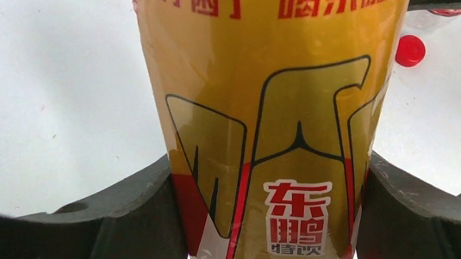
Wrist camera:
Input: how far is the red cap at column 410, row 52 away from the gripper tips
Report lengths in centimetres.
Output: 24.3cm.
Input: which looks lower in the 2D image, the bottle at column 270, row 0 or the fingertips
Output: The fingertips.
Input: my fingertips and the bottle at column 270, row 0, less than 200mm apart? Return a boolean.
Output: True
